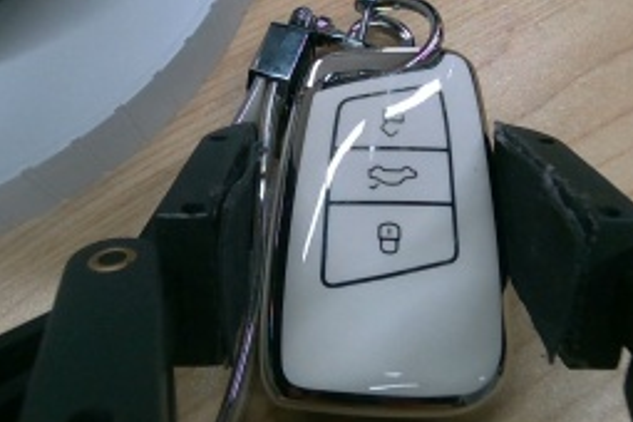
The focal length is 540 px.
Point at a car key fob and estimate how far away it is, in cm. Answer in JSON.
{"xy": [383, 311], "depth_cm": 7.9}
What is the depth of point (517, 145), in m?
0.087
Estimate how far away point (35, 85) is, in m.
0.109
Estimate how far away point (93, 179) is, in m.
0.112
